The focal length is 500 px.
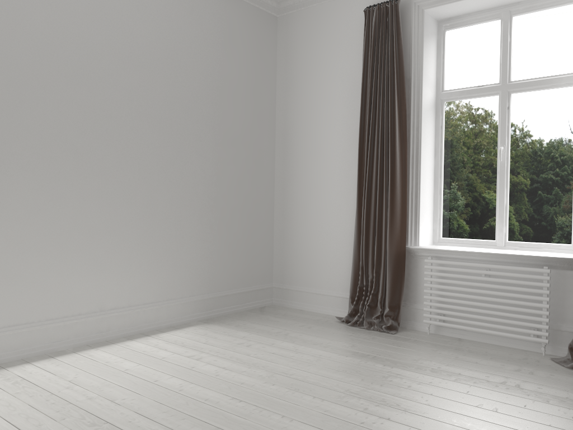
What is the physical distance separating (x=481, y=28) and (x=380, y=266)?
6.97ft

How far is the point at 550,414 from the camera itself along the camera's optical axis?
240 cm

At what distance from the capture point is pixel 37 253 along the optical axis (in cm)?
320

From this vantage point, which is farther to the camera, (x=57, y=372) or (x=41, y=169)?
(x=41, y=169)

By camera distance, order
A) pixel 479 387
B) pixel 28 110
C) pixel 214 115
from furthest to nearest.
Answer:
pixel 214 115, pixel 28 110, pixel 479 387

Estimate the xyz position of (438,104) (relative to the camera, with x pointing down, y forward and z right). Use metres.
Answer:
(-0.95, 4.27, 1.31)

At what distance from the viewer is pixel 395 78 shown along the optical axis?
407 cm

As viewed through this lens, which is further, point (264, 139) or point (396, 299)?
point (264, 139)

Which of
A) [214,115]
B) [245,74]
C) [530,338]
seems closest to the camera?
[530,338]

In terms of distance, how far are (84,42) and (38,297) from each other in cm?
174

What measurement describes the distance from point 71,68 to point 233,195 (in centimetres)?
175

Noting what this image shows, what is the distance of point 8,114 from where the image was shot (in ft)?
9.97

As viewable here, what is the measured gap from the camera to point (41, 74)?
3.19 metres

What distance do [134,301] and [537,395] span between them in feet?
9.02

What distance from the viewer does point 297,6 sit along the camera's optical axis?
480 centimetres

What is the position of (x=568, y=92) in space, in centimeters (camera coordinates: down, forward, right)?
(-91, 368, 209)

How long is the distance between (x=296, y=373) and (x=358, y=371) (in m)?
0.38

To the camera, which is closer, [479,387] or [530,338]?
[479,387]

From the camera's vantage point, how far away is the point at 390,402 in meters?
2.52

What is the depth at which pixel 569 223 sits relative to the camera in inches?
145

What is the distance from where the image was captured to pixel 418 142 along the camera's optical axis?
4066mm

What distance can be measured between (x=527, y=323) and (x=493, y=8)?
2.48 m

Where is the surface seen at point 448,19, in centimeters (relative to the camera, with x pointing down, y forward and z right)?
(-166, 423, 138)
